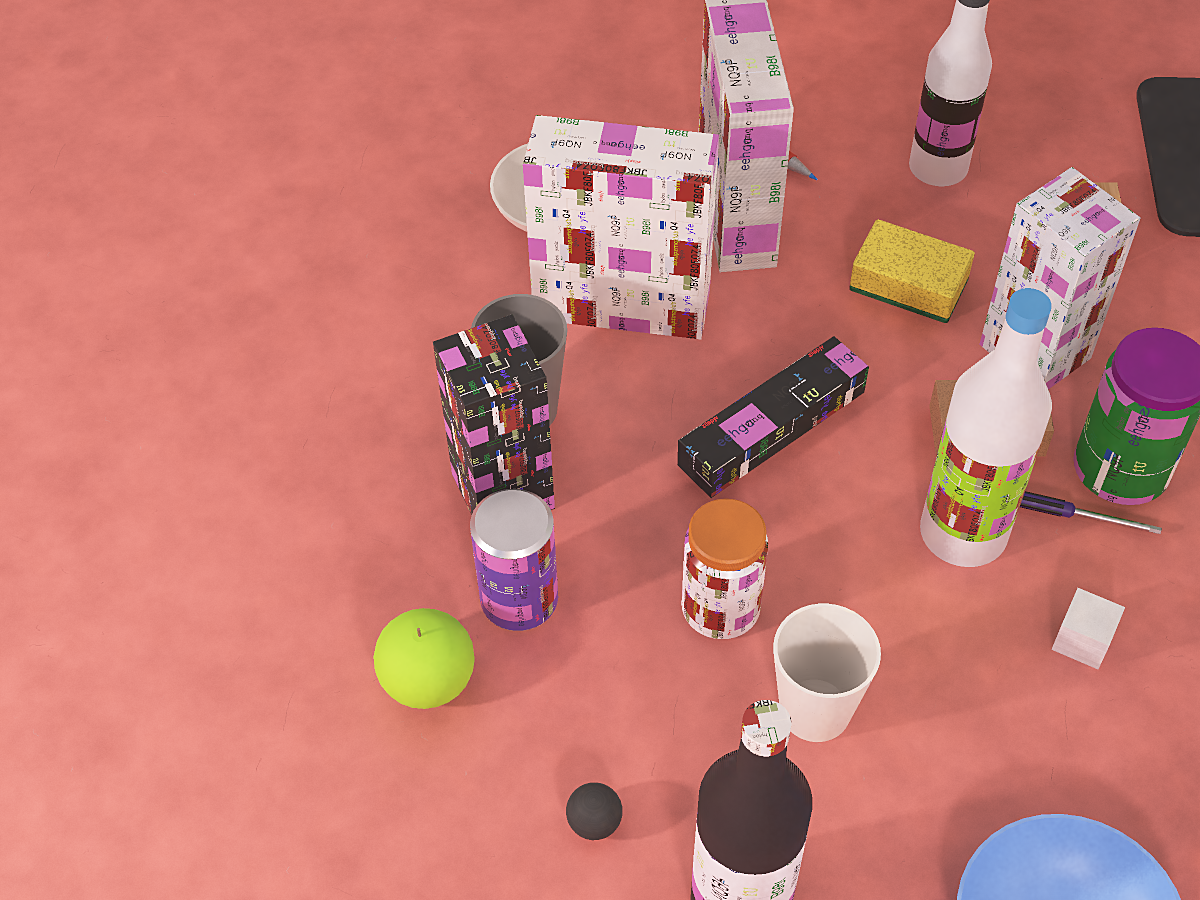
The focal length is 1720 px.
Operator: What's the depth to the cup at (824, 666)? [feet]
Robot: 4.5 feet
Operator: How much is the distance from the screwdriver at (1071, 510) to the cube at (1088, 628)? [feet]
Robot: 0.4 feet
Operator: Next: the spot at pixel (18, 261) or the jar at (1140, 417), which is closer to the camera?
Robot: the jar at (1140, 417)
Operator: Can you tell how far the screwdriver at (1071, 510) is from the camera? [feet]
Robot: 4.9 feet
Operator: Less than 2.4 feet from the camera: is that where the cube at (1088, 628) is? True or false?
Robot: false
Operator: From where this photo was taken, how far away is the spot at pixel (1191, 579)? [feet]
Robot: 4.8 feet
